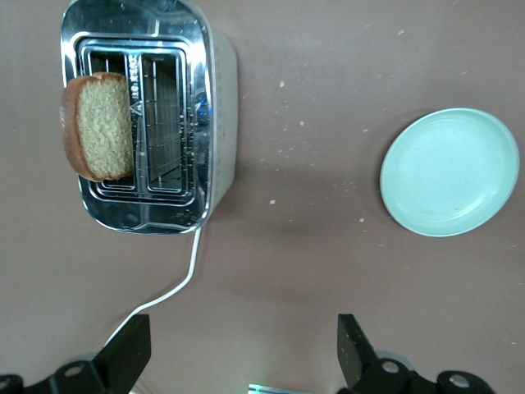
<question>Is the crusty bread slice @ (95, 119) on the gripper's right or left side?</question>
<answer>The answer is left.</answer>
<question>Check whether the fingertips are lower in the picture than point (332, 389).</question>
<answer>No.</answer>
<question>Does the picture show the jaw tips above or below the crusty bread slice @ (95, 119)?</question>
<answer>The jaw tips appear below the crusty bread slice @ (95, 119) in the picture.</answer>
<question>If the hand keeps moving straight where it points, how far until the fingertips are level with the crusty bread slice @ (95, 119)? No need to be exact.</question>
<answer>About 15 cm.</answer>
